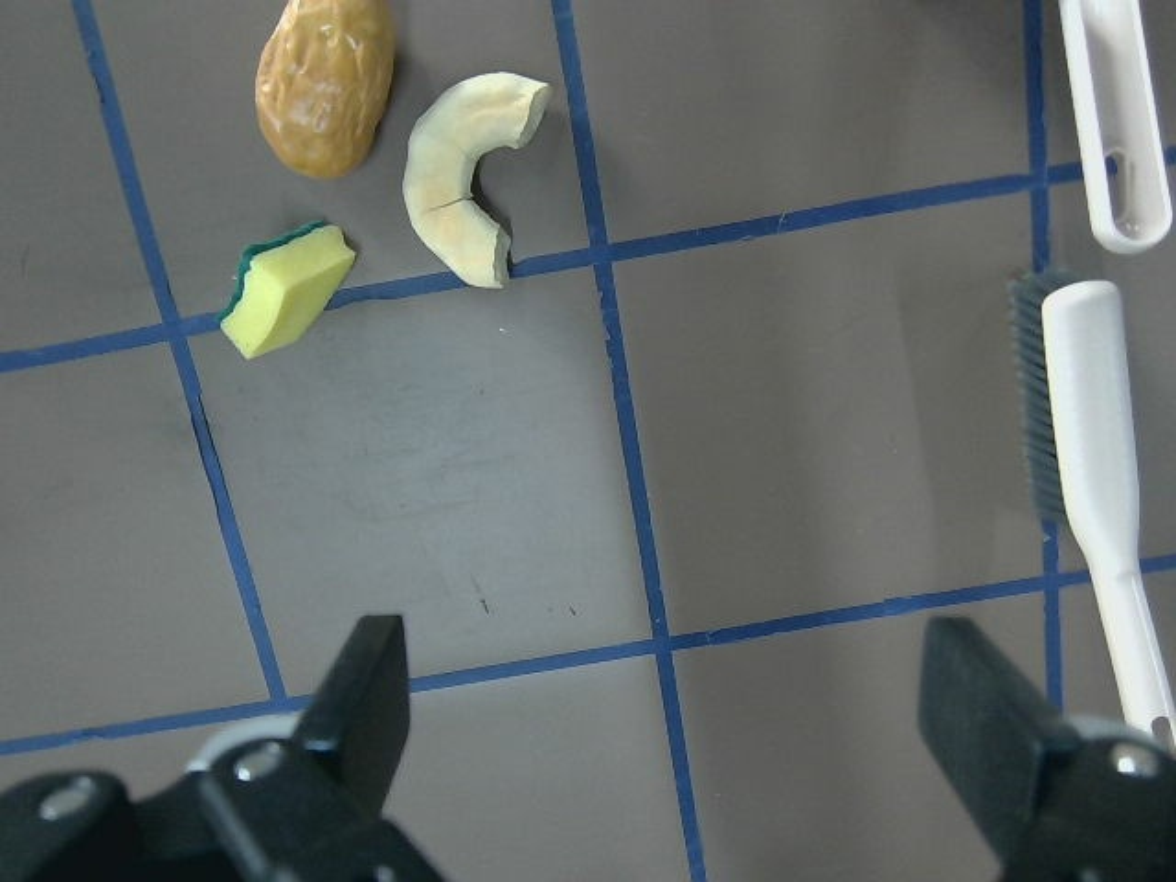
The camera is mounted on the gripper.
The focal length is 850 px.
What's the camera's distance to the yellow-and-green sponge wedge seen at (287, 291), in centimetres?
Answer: approximately 41.2 centimetres
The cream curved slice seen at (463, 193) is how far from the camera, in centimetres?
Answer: approximately 43.0 centimetres
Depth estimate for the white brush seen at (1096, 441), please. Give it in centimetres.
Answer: approximately 42.8 centimetres
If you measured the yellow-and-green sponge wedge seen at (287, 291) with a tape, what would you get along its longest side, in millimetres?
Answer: approximately 79 millimetres
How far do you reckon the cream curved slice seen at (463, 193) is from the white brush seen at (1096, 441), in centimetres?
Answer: approximately 34.3 centimetres
